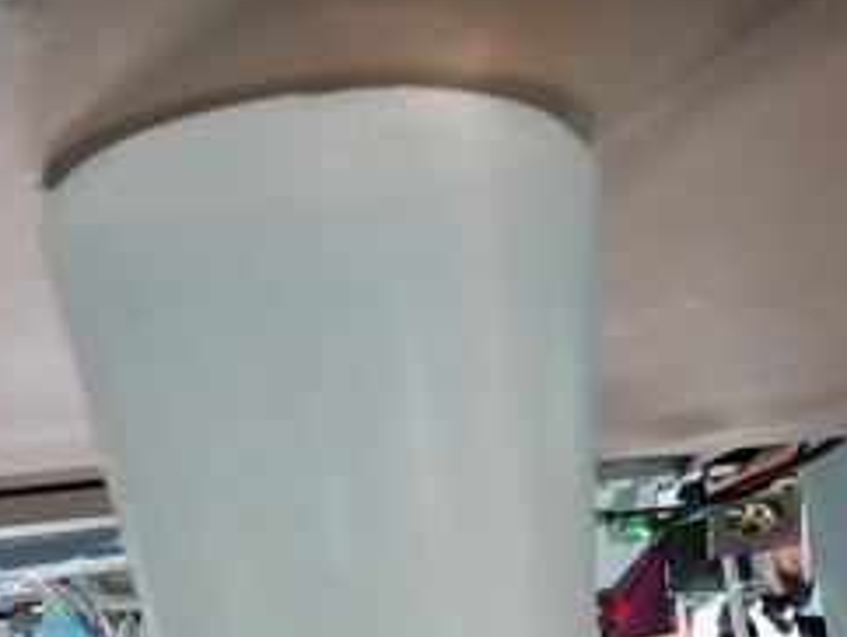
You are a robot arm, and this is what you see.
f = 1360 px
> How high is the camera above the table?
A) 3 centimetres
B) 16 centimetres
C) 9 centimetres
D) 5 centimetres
D) 5 centimetres
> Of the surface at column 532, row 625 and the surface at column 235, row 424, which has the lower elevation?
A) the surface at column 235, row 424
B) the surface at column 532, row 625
A) the surface at column 235, row 424
